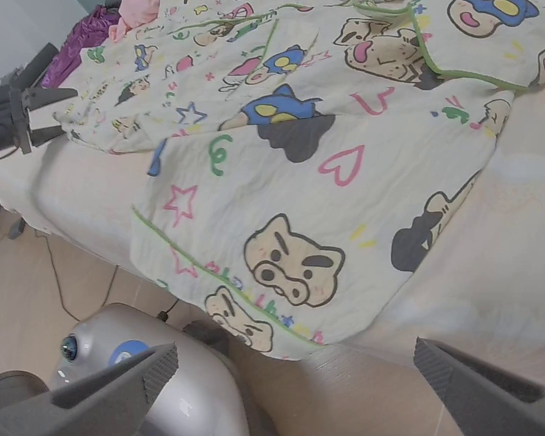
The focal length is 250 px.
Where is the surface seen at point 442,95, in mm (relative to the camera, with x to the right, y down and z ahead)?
(76, -56, 94)

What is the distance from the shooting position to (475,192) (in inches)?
3.56

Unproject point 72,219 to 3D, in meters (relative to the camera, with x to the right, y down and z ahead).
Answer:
(-0.216, 0.002, 0.236)

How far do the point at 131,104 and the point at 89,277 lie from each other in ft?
2.714

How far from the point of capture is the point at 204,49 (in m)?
0.224

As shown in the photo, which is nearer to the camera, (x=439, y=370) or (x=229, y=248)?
(x=439, y=370)

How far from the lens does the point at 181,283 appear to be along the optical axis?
151 millimetres

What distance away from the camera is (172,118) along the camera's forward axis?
0.614 ft

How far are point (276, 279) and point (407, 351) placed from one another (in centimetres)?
7.2

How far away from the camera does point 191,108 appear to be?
18.3cm

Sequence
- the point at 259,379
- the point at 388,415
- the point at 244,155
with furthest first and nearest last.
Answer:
the point at 259,379, the point at 388,415, the point at 244,155

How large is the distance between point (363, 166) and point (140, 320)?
1.310 ft

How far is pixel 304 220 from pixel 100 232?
201mm

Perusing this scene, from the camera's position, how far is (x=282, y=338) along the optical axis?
0.418ft

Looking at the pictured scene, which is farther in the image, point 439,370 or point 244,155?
point 244,155

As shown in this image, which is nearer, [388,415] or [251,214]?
[251,214]

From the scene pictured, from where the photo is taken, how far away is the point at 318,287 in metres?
0.109

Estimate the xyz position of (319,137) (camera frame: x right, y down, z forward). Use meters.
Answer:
(0.022, -0.038, 0.116)

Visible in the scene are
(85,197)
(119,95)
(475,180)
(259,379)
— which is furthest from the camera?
(259,379)

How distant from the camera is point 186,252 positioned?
13.9 centimetres

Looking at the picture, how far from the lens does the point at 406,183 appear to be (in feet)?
0.308

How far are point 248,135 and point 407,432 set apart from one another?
1.776 ft

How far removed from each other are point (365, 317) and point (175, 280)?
11.4cm
